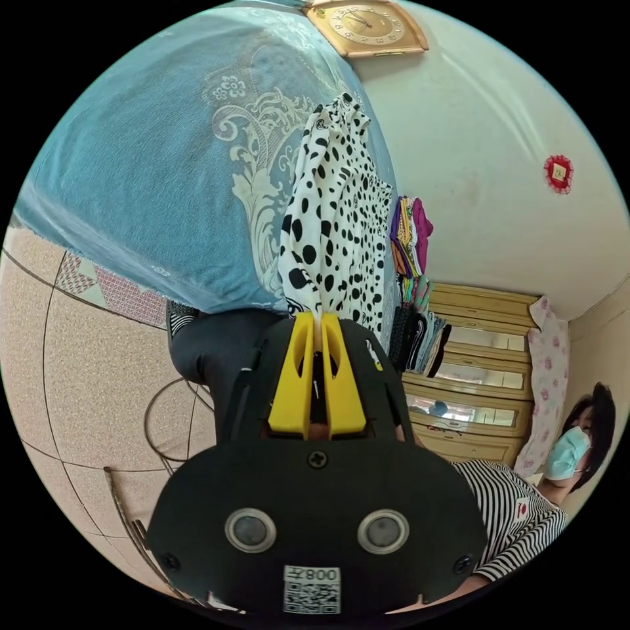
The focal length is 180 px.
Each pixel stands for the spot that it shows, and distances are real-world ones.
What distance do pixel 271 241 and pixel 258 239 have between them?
1.9cm

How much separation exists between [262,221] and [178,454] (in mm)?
1054

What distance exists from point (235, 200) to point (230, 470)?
0.680ft

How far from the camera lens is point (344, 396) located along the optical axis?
7.2 cm

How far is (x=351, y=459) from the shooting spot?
1.84 inches

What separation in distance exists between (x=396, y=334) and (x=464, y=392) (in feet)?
3.954

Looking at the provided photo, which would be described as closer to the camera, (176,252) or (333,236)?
(176,252)

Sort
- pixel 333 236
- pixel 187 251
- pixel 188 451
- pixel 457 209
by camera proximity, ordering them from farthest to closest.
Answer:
pixel 457 209 → pixel 188 451 → pixel 333 236 → pixel 187 251

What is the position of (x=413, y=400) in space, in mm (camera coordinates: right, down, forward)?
(1003, 848, 1682)

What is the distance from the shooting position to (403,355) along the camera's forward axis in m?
1.150

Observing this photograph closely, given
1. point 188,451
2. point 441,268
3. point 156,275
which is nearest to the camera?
point 156,275

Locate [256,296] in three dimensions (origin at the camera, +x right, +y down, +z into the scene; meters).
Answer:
(-0.081, -0.031, 0.233)

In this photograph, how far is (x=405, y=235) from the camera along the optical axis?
82.9 centimetres

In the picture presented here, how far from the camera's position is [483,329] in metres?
1.452

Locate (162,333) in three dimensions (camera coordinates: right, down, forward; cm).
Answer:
(-58.3, 5.1, 54.1)

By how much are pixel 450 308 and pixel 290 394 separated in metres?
2.196

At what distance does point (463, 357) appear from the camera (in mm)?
1527

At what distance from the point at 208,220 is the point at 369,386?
0.181 metres

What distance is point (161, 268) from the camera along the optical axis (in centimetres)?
14.2

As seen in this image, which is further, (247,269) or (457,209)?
(457,209)

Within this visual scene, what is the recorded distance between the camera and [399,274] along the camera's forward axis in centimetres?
112.4

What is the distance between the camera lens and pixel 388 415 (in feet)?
0.209

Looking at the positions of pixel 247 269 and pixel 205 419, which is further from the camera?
pixel 205 419
